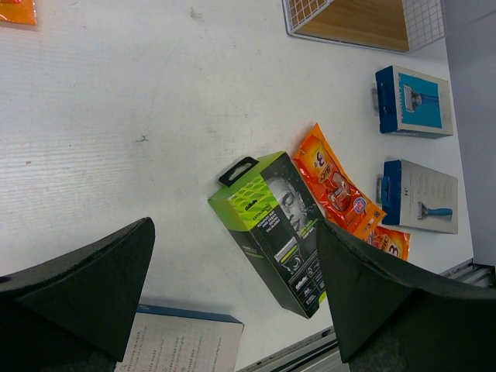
forward TCP travel left to the black-and-lime box at (264, 203) - 122 millimetres
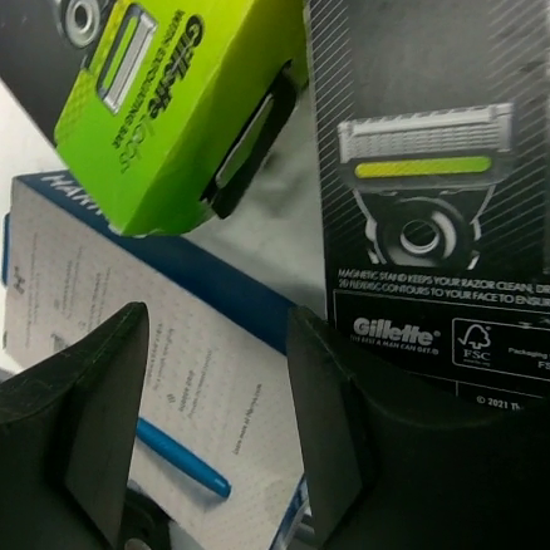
forward TCP travel left to the black-and-lime box at (467, 63) - 8 millimetres
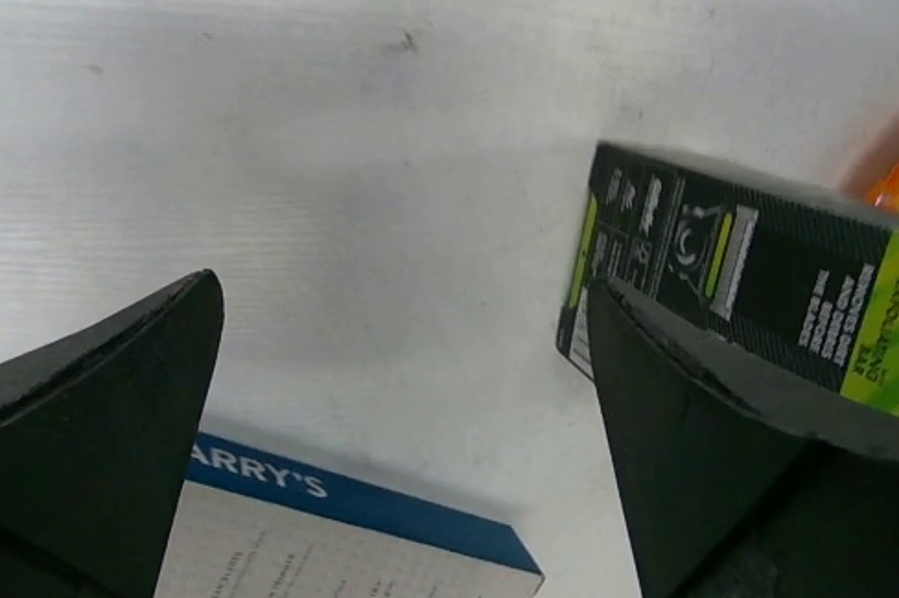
forward TCP travel left to the black-and-lime razor box at (896, 313) - 12 millimetres
